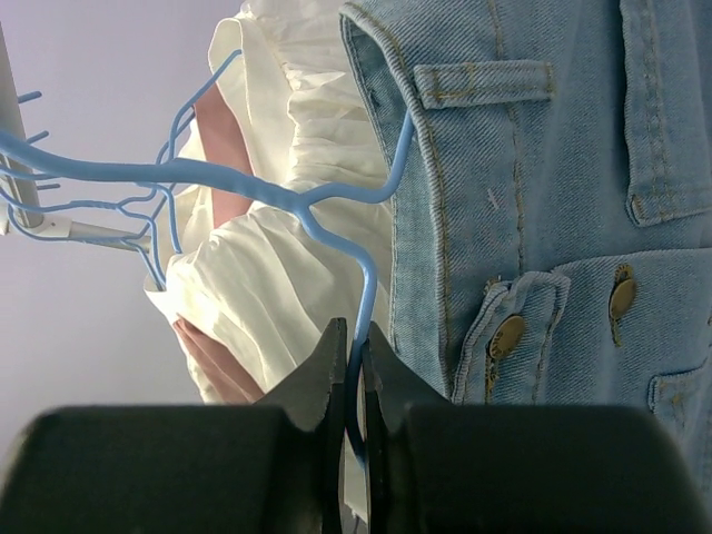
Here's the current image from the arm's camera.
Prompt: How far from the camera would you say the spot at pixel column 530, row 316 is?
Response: 0.14 meters

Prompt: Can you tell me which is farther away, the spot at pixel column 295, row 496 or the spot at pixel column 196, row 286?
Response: the spot at pixel column 196, row 286

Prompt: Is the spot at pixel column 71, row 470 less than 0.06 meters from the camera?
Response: yep

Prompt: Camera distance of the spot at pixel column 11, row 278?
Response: 0.63 meters

